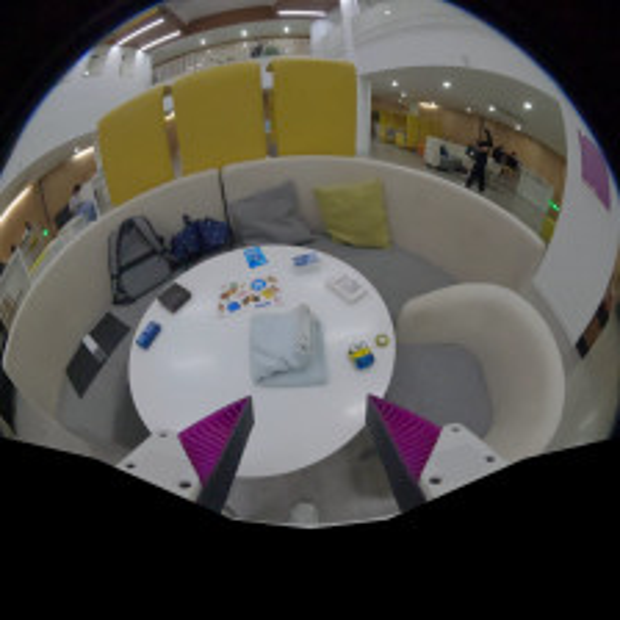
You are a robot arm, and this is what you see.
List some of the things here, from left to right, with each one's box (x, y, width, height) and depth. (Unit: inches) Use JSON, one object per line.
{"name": "gray backpack", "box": [108, 216, 69, 88], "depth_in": 44.1}
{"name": "dark blue can", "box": [136, 321, 25, 28], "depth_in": 25.1}
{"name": "black wallet", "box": [158, 282, 33, 31], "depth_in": 29.5}
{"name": "colorful sticker sheet", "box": [219, 277, 66, 41], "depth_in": 30.6}
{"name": "gray pillow", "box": [230, 180, 83, 66], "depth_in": 52.0}
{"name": "blue snack packet", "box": [244, 246, 24, 22], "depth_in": 36.1}
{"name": "light blue folded cloth", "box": [249, 304, 78, 84], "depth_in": 23.9}
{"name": "white box", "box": [291, 252, 30, 19], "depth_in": 32.5}
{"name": "yellow pillow", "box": [313, 180, 77, 69], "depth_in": 51.3}
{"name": "white box", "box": [327, 274, 41, 28], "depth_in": 29.3}

